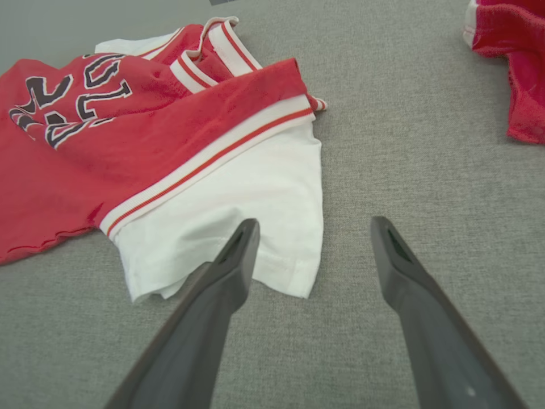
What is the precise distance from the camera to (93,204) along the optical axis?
0.203 metres

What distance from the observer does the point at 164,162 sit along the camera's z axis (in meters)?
0.202

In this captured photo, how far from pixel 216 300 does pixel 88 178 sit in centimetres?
19.7

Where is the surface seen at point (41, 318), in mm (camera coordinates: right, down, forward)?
(-154, 76, 197)

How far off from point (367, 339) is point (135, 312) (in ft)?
0.441

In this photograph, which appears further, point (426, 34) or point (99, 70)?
point (99, 70)

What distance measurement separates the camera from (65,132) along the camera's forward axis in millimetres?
229

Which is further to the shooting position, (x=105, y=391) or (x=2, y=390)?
(x=2, y=390)

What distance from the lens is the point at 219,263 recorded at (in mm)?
88

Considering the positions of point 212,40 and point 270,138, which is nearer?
point 270,138

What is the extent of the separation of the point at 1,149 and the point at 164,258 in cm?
27.4

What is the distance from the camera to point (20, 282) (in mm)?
215

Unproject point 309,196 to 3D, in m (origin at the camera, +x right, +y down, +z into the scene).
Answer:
(0.021, -0.004, 0.157)

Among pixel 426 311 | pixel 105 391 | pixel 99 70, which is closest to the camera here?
pixel 426 311

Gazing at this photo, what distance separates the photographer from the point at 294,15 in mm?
281

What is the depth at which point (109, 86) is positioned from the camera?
0.828 feet

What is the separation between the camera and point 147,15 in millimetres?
706

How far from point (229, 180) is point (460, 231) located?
0.138 metres

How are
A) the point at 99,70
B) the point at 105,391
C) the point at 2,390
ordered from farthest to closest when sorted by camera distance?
the point at 99,70 > the point at 2,390 > the point at 105,391

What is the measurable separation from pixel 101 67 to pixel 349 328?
286mm

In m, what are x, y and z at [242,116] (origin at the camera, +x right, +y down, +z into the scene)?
(-0.020, -0.058, 0.184)

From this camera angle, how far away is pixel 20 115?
0.902 feet

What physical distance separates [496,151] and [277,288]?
0.145 m
